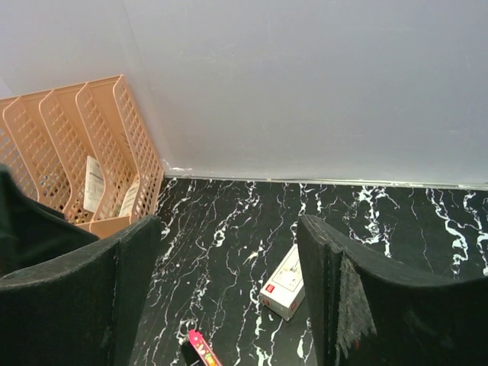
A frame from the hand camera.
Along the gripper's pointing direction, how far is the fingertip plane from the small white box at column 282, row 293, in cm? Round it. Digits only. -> 8
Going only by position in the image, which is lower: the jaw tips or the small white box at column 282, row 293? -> the small white box at column 282, row 293
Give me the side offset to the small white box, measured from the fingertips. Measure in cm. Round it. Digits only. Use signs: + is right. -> 7
